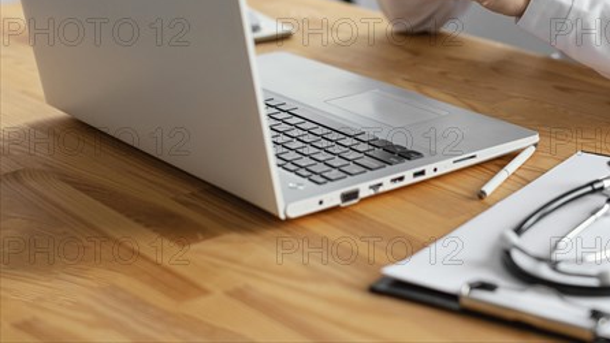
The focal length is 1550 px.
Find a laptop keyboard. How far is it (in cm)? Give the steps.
Location: (327, 145)
Edge pixels: (271, 130), (423, 156)
Size in pixels = √((423 − 271)² + (156 − 130)²) = 154 px
True size ≈ 15.1 cm
Distance = focal length × true size / size in pixels = 1550 × 15.1 / 154 = 152.0 cm
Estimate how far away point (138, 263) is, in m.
1.345
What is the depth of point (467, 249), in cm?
132.6
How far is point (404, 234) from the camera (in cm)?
138.1
